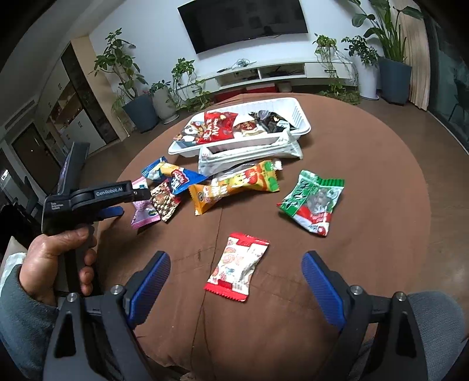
### The pink packet near <230, 279>: how wide in centimeters? Digits only.
4

### distance from camera to the white tray near <287, 107> in centimeters? Digits only.
40

### Quick one: depth of the green packet near <310, 204> in centimeters? Digits only.
19

